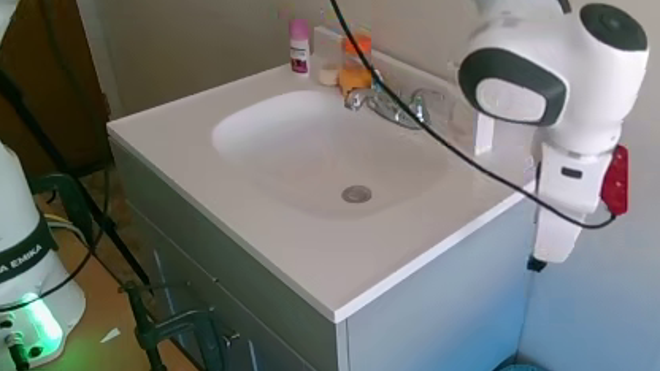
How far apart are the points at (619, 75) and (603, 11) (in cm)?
6.1
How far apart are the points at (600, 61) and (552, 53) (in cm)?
4.4
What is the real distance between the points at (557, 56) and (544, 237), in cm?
19.3
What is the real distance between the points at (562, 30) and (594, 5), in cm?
3.9
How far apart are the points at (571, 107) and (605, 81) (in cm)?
4.3
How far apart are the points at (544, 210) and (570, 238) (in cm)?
4.1
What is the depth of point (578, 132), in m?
0.63
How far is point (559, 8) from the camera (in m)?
0.67
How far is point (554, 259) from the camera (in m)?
0.68
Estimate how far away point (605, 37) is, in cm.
55.5
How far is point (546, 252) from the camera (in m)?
0.68
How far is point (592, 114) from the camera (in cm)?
60.4
